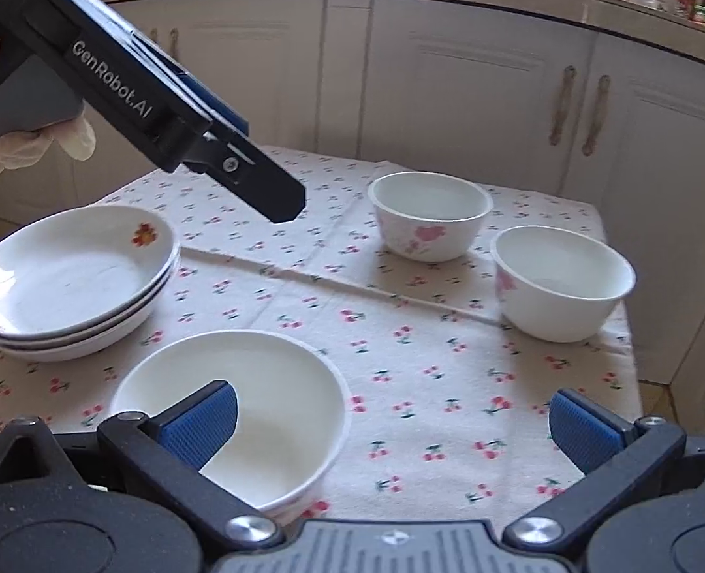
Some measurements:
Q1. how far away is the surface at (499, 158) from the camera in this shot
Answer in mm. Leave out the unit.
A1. 796

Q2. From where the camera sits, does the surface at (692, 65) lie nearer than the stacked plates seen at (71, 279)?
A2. No

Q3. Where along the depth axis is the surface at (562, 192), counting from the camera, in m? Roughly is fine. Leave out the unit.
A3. 0.78

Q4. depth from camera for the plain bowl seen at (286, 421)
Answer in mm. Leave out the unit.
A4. 255

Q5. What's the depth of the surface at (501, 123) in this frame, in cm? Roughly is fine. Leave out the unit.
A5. 76

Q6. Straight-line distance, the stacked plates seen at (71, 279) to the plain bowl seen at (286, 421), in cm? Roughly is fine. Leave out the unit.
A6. 23

